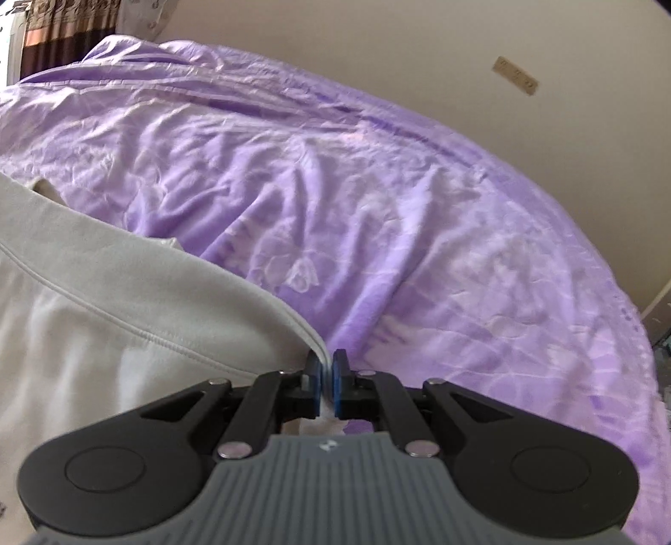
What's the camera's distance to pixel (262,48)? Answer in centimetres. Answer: 130.4 cm
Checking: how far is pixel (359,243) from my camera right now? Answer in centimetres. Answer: 28.3 cm
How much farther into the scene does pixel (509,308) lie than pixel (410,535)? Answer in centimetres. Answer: 25.3 cm
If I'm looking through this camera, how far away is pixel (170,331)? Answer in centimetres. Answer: 12.7 cm
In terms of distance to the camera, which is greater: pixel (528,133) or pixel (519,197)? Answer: pixel (528,133)
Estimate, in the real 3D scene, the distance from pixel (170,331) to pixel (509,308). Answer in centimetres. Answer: 29.6 cm
